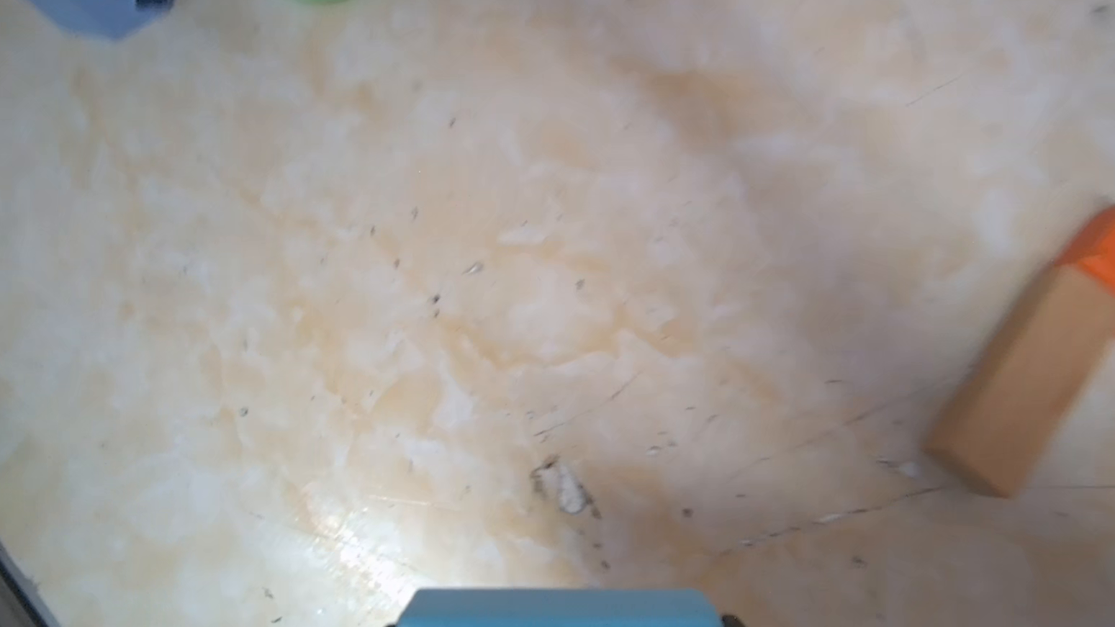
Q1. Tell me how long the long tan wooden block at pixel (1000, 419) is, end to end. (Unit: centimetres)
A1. close to 7.7 cm

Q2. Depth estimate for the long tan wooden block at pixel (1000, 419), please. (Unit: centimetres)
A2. Roughly 15.6 cm from the viewpoint.

